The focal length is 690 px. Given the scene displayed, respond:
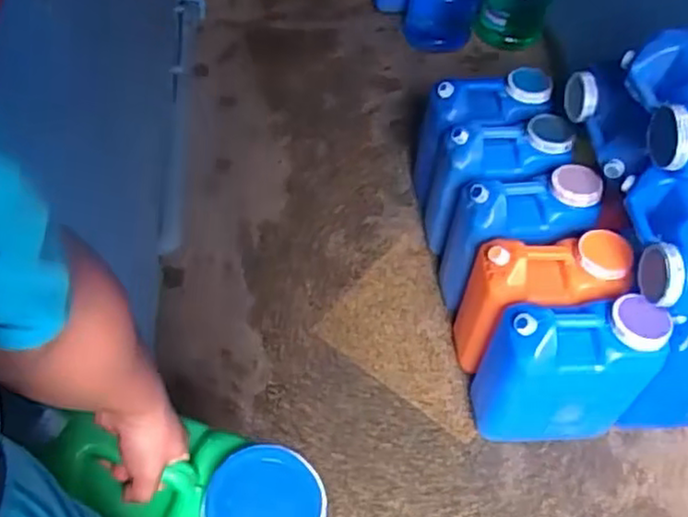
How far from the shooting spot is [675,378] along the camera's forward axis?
1.473 meters

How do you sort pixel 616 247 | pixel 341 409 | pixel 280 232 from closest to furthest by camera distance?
pixel 616 247, pixel 341 409, pixel 280 232

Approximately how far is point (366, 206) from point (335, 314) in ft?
1.480

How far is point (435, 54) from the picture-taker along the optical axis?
2.803 m

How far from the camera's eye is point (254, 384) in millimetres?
1723

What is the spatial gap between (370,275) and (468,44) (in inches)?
49.29

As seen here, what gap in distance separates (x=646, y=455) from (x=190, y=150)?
5.218ft

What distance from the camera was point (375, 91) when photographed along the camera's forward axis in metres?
2.639

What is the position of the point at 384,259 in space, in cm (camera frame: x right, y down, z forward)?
(11.8, 0.4, 201.8)

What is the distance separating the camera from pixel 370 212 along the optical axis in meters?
2.171

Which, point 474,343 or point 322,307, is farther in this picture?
point 322,307

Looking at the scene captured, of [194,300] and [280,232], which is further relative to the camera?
[280,232]

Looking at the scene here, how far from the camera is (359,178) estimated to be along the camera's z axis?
2.261m

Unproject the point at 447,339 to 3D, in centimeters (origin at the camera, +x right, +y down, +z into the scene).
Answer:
(27.8, 21.6, 183.8)

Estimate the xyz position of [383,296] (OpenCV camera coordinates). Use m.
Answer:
(0.112, 0.109, 1.958)

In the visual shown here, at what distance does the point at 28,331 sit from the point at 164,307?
155.3cm

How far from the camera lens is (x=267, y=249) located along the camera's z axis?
2.093 metres

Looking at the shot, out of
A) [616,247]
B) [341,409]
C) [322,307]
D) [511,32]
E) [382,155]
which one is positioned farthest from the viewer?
[511,32]

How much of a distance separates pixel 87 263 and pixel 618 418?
56.57 inches

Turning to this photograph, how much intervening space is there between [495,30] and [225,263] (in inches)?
61.76

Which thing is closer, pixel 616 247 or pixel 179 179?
pixel 616 247

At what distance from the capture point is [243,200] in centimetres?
213.3

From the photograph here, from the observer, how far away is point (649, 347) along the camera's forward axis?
4.472 feet
